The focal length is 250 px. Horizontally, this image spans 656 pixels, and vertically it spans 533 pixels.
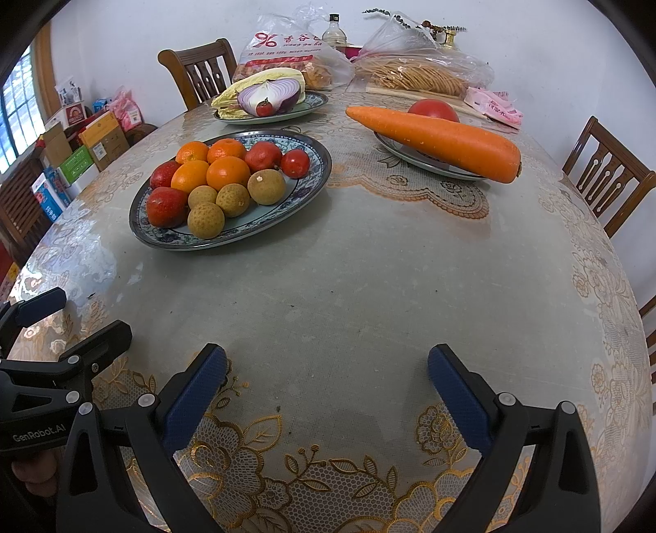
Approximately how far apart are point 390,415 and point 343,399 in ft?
0.076

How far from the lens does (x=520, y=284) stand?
142 millimetres

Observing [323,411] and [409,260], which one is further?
[409,260]

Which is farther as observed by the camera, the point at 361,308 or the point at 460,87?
the point at 460,87

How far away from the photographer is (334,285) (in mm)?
141

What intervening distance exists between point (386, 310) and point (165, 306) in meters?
0.131

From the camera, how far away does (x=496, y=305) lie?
13.3cm

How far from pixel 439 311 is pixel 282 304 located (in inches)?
3.42

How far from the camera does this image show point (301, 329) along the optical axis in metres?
0.125

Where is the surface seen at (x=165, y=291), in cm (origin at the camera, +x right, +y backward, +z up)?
(-10.4, -13.6, -1.0)

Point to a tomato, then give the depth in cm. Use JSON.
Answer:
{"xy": [432, 109], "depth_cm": 21.4}

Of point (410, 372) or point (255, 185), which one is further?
point (255, 185)

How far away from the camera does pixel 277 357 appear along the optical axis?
0.379 feet

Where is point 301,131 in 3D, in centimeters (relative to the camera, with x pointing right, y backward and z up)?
(-3.4, -27.6, 17.9)

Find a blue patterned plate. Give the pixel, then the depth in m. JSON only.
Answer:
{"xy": [315, 172], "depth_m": 0.185}

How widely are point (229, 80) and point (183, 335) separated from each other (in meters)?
1.101

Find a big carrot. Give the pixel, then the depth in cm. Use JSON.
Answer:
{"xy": [435, 139], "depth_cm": 18.5}

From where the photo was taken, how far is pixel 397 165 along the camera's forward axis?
0.225 metres

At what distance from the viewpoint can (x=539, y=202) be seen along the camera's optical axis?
0.691 feet

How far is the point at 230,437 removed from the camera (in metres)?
0.091
